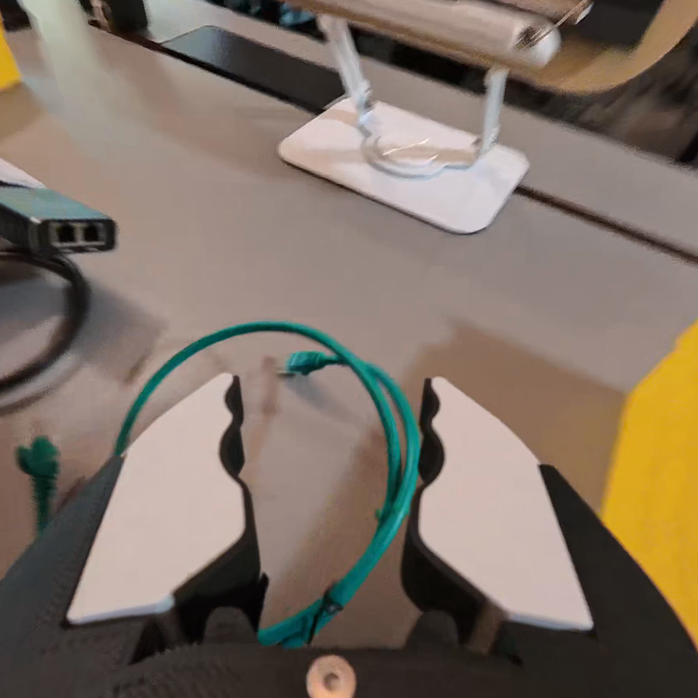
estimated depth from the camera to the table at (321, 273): 34 centimetres
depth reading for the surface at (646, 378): 27 centimetres
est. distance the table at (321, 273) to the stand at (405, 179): 16 centimetres
